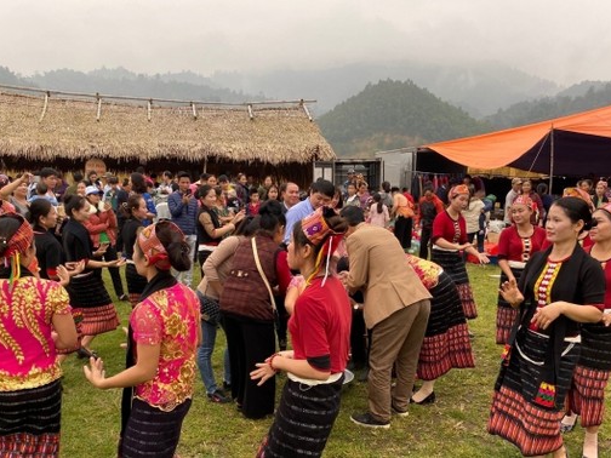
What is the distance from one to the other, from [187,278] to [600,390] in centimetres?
531

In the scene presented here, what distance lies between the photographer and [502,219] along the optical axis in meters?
13.0

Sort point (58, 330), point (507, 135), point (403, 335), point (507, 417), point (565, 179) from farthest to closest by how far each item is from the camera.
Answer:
point (565, 179), point (507, 135), point (403, 335), point (507, 417), point (58, 330)

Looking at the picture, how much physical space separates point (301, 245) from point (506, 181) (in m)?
17.3

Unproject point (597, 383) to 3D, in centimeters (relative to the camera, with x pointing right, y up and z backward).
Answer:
(200, -106, -349)

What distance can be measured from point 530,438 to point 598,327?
101 centimetres

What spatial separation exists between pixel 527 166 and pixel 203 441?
12.6 meters

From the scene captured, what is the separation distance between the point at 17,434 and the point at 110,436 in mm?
1468

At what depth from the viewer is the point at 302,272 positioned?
8.18ft

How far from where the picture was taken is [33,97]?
1667 centimetres

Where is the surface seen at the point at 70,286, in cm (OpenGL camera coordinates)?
(-236, -58, -485)

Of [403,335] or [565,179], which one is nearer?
[403,335]

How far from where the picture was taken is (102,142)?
15.7 meters

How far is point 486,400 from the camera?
4608 millimetres

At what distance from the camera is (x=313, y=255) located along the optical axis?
245 cm

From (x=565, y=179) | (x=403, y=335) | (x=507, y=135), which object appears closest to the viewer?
(x=403, y=335)

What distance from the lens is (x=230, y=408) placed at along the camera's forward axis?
14.3ft

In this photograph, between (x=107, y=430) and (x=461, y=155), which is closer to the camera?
(x=107, y=430)

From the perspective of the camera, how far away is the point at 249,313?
3912 millimetres

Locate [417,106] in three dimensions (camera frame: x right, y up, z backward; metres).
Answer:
(11.77, 12.97, -52.56)

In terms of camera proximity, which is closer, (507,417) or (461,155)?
(507,417)

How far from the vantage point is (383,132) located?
52.2 meters

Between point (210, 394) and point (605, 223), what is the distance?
138 inches
